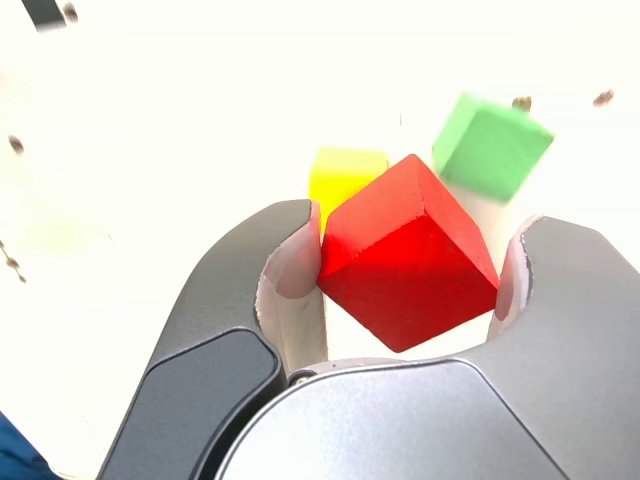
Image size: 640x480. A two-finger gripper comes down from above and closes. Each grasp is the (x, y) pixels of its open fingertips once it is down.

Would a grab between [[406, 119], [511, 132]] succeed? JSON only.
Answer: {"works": false, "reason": "finger_hits_object"}

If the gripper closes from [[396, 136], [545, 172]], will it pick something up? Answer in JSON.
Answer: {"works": true}

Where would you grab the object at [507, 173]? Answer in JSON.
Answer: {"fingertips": [[464, 196], [505, 70]]}

